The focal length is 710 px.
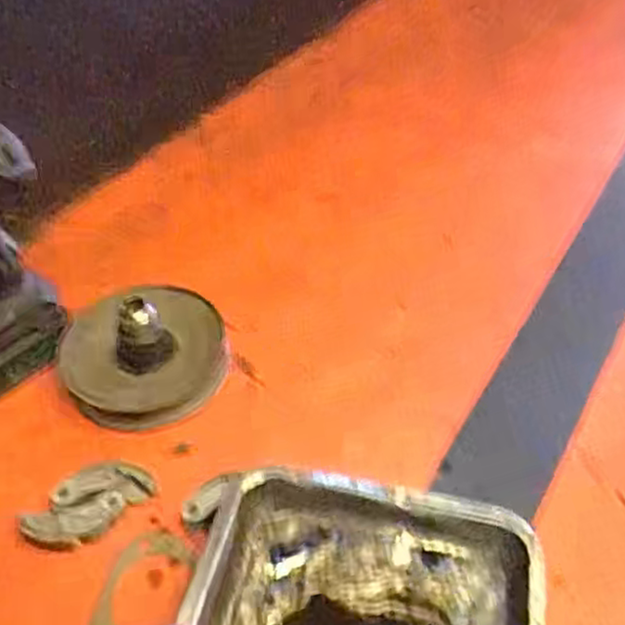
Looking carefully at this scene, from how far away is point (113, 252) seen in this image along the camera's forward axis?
3.134 ft

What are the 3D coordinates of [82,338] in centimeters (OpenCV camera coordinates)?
(-23.1, 2.5, 73.1)

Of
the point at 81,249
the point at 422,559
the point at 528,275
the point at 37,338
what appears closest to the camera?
the point at 422,559

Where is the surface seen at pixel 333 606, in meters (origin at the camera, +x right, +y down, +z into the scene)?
(0.017, 0.233, 0.572)

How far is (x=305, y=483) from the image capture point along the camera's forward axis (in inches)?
23.59

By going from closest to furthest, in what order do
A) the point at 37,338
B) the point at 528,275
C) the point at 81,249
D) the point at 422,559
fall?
the point at 422,559, the point at 37,338, the point at 81,249, the point at 528,275

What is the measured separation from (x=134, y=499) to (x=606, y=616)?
1.341 feet

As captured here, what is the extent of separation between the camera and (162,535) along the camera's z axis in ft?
2.017

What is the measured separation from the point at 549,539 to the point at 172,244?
61.2cm

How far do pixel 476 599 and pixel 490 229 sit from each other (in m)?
0.637

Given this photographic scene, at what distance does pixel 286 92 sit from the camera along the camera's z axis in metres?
1.110

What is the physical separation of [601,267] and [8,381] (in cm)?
69.7

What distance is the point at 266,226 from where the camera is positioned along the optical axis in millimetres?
961

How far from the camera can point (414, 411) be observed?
0.967 m

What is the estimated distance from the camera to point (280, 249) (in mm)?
968

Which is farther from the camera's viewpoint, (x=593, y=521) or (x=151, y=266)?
(x=151, y=266)

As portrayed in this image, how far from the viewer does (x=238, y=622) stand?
1.842 ft

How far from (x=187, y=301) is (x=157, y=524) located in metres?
0.230

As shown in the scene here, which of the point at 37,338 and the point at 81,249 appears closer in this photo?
the point at 37,338

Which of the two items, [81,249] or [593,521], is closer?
[593,521]

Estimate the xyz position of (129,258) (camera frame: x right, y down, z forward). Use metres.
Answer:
(-0.247, -0.075, 0.969)

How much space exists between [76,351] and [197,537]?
0.239m

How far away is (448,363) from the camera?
0.995 m
